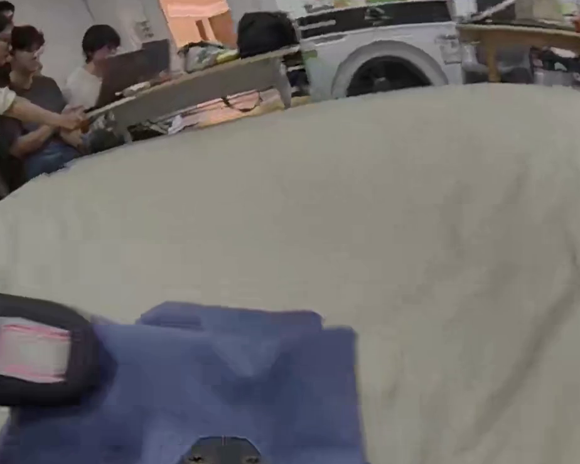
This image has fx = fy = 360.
Point [128, 25] is farther from the camera than point [259, 35] by 3862 millimetres.
Point [38, 159] and point [378, 32] differ in depth, and the closer of them is point [378, 32].
Of point [508, 432] and point [466, 13], the lower depth value goes to point [508, 432].
Point [349, 75] is at a depth of 1279 millimetres.
A straight line from point [38, 159] to point [349, 75] would be 1407 millimetres long.
The estimated distance from point [128, 25] to point [466, 13] is 5816 millimetres.
